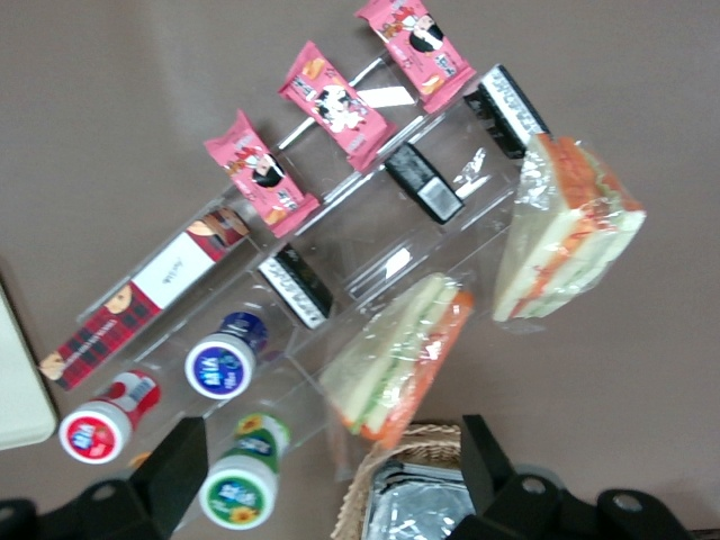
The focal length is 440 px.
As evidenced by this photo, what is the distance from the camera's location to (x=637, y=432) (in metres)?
0.558

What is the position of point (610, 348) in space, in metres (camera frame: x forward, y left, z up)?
(0.531, -0.303, -0.096)

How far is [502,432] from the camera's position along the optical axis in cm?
56.3

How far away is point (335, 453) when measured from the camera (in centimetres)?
57.5

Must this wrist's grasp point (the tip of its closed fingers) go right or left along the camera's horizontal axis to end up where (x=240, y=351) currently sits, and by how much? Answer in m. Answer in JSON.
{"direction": "left", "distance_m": 0.095}

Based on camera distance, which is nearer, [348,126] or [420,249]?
[348,126]

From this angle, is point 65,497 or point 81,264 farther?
point 65,497

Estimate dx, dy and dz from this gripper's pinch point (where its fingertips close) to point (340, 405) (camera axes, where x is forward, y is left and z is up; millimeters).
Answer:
(136, 7, -37)

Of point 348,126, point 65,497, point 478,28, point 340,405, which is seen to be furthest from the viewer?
point 65,497

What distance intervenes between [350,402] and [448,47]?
1.074ft

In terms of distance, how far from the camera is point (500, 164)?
0.479 m

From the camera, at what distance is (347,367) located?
0.331 m

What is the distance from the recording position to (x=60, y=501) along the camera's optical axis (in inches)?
23.88

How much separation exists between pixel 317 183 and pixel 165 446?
0.403 metres

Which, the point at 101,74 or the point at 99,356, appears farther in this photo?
the point at 101,74

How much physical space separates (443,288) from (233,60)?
338mm

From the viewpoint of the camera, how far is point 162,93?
1.560 feet

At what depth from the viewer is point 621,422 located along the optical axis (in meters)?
0.555

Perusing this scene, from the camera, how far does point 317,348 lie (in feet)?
1.698

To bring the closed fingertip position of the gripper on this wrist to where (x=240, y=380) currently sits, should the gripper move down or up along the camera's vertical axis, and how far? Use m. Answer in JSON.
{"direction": "down", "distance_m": 0.041}

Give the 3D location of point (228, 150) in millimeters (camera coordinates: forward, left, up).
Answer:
(425, 134, 119)

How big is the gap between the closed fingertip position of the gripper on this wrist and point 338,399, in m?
0.149

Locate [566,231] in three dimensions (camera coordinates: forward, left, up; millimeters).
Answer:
(255, -119, 23)

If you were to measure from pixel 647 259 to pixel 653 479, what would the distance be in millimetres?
306

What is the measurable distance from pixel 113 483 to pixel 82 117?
514 millimetres

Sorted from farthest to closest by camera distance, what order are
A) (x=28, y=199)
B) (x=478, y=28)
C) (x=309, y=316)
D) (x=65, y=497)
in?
(x=65, y=497) > (x=28, y=199) > (x=478, y=28) > (x=309, y=316)

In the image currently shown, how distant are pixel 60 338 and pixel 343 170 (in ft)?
1.377
